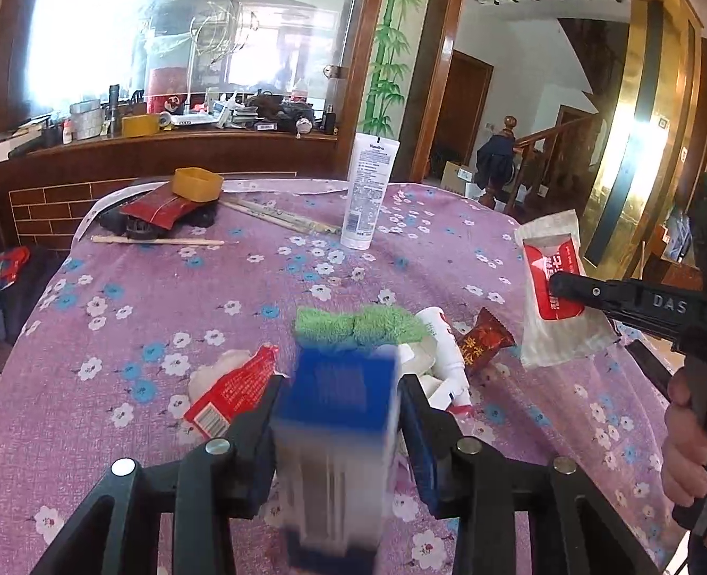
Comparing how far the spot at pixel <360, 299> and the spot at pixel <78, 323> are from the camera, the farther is the spot at pixel <360, 299>.
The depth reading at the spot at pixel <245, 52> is 75.3 cm.
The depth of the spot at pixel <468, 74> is 384.1 cm.
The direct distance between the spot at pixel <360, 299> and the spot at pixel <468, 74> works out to 499.2 cm.
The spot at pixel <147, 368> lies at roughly 21.7 cm from the camera.
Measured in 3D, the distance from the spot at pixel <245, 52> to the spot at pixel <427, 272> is 86.1 cm.
